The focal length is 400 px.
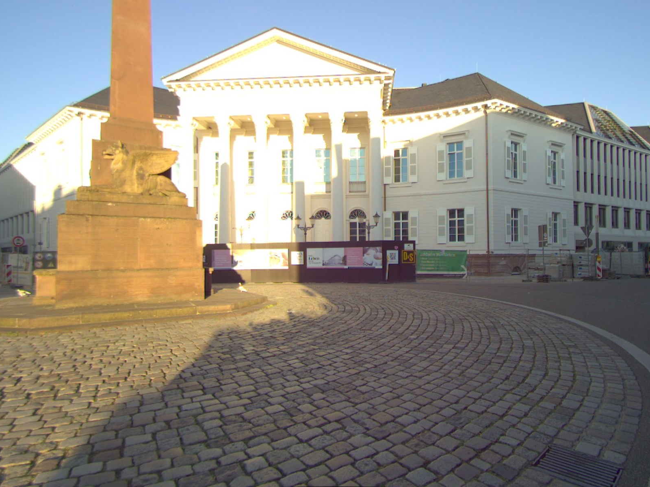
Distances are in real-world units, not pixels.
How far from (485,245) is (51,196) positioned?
37447 millimetres

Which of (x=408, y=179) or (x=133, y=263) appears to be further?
(x=408, y=179)

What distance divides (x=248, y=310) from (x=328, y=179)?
26.8 m

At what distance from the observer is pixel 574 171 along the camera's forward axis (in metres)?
37.5

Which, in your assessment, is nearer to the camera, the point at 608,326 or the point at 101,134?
the point at 608,326

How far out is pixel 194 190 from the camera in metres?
36.2

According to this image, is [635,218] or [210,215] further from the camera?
[635,218]

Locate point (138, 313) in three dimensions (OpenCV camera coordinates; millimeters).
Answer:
(-3600, 1311, 7833)

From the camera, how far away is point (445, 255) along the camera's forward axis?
82.7ft

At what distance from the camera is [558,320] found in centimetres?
829

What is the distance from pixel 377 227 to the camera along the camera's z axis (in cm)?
3016

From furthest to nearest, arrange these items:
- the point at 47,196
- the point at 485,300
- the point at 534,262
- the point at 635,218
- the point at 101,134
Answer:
the point at 635,218, the point at 47,196, the point at 534,262, the point at 485,300, the point at 101,134

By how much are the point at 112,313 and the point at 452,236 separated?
28.7m

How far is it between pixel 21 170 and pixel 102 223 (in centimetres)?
4947

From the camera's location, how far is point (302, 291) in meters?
13.0

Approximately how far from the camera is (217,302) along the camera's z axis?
28.2 feet

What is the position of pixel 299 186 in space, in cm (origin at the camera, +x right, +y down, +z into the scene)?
(-198, -421, 3097)

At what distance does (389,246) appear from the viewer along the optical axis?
80.4 ft

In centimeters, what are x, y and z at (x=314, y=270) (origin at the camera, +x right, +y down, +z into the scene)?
(-67, 171, 2589)

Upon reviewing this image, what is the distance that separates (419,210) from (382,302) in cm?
2394

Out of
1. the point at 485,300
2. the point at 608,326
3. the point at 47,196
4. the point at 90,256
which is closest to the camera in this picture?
the point at 608,326

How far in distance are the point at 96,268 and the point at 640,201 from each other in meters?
52.1

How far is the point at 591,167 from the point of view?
39.4 metres
